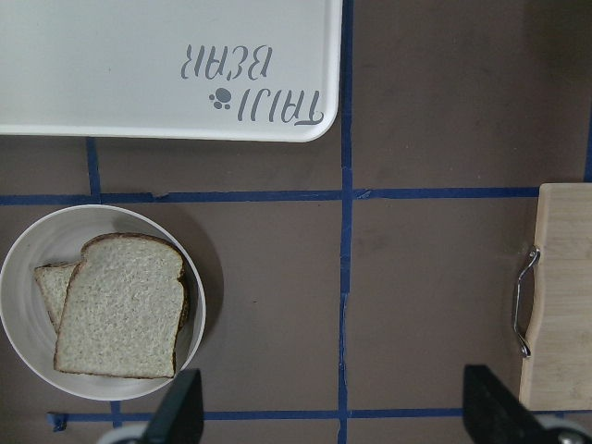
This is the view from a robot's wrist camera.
Operator: Tell me the distance from the viewpoint to the surface at (56, 351).
(A) 18.1 centimetres (B) 26.4 centimetres (C) 38.3 centimetres (D) 12.5 centimetres
Robot: C
Operator: I need to know: is the surface at (530, 55) over 70 centimetres from the camera?
(A) Yes (B) No
Robot: B
Operator: What's the distance from my viewpoint to the surface at (530, 70)?
(A) 39.8 centimetres (B) 22.6 centimetres
Robot: A
Operator: From where this photo was taken, how far away is the surface at (457, 372)?
(A) 76.9 centimetres (B) 26.6 centimetres (C) 45.3 centimetres (D) 130.7 centimetres
Robot: C
Operator: How far away from the viewer does the surface at (129, 379) sit?
(A) 44.0 centimetres (B) 11.4 centimetres (C) 22.4 centimetres
Robot: A
Operator: In the actual world, the surface at (530, 55) is how far from the surface at (457, 372)?
(A) 65.6 centimetres (B) 32.1 centimetres (C) 133.9 centimetres (D) 273.3 centimetres
Robot: B
Operator: I'd like the distance from the camera to the surface at (376, 240).
(A) 13.2 centimetres (B) 76.8 centimetres (C) 42.7 centimetres (D) 23.7 centimetres
Robot: C
